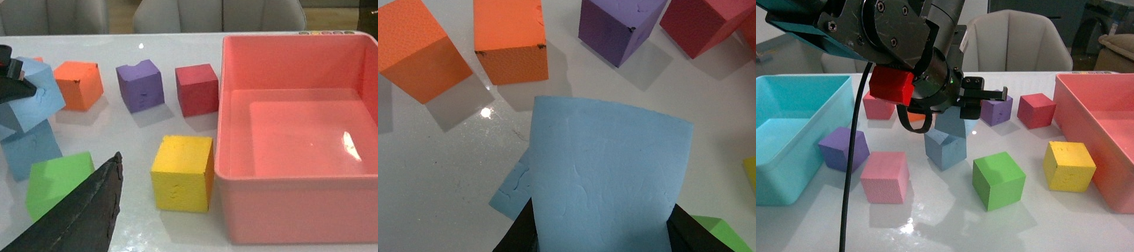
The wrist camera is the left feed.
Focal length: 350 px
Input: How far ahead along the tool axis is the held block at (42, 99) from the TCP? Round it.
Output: Roughly 28 cm
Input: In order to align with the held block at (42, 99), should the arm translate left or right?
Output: Left
